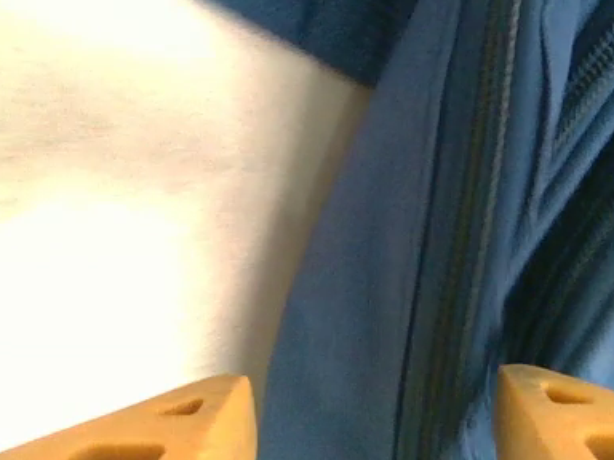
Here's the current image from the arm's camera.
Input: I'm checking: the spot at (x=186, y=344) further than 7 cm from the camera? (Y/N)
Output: Y
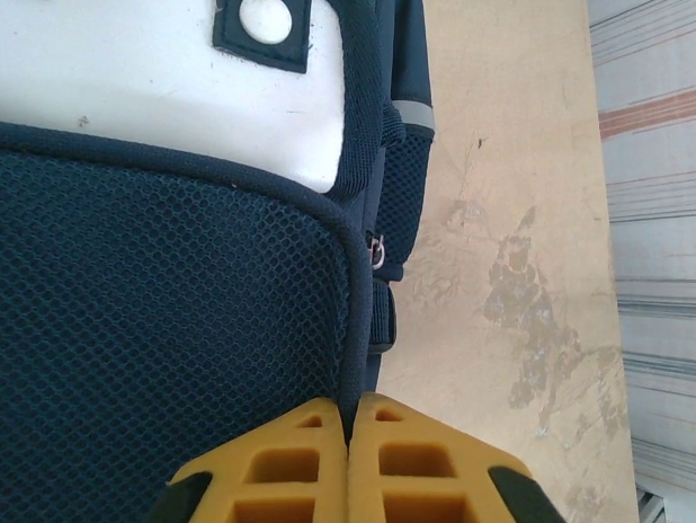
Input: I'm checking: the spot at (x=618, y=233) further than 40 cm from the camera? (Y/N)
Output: Y
